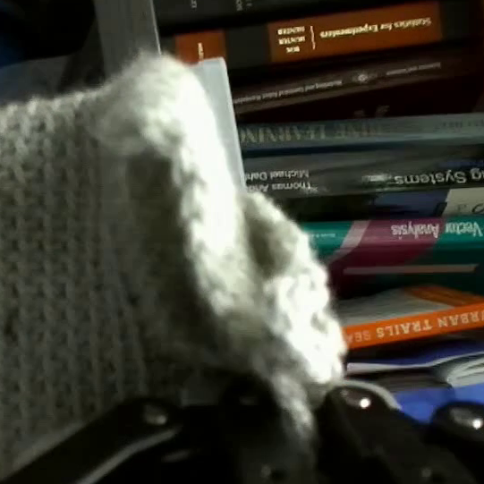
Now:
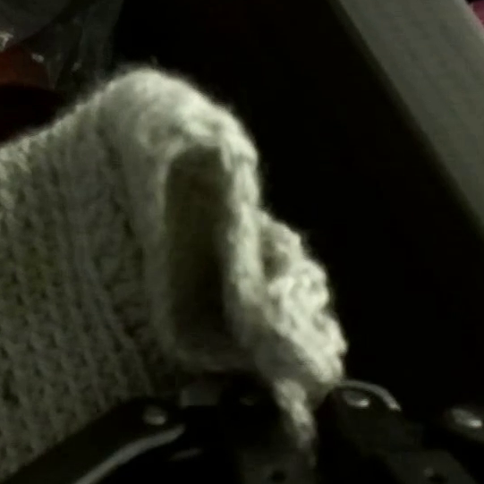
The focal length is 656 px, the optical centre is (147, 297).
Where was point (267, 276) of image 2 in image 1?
moved
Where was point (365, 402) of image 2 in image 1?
on the gripper
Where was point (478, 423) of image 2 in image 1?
on the gripper
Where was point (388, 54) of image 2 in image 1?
hidden
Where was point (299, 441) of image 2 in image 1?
on the gripper
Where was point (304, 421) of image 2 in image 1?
on the gripper
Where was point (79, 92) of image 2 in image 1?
hidden
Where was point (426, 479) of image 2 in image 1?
on the gripper
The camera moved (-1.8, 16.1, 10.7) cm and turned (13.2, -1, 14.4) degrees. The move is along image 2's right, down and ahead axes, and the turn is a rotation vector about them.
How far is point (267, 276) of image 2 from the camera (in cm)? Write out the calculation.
Match in image 1: it moved, so can't triangulate
Depth ≈ 12.7 cm
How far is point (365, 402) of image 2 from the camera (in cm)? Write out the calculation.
Match in image 1: it moves with the camera, so can't triangulate
Depth ≈ 12.6 cm
